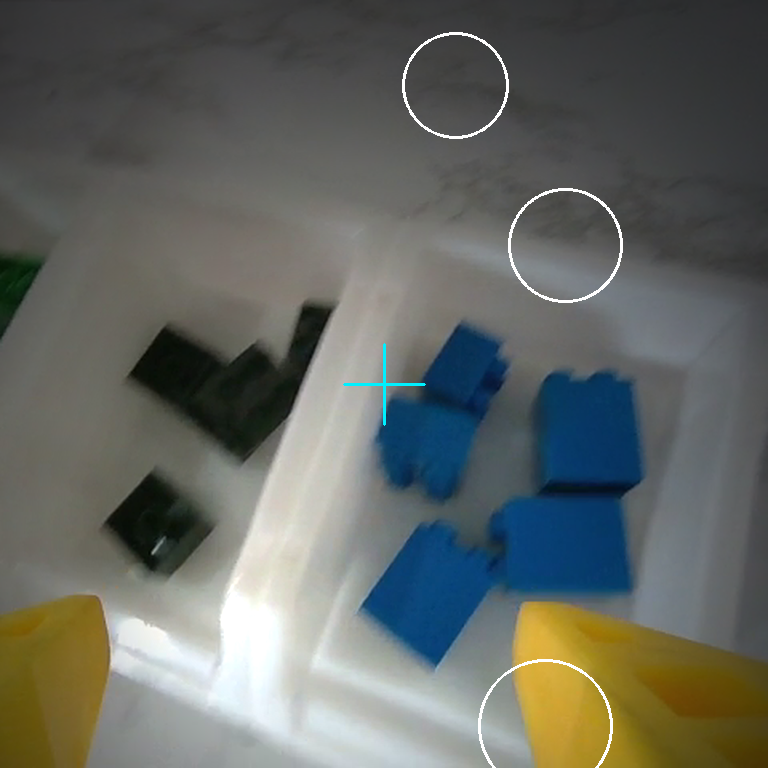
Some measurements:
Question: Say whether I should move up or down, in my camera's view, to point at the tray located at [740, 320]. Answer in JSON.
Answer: {"result": "up"}

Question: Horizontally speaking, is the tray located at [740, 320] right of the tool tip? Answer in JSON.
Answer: {"result": true}

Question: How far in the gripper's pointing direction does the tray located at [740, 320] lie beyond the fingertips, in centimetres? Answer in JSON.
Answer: {"result_cm": 11.2}

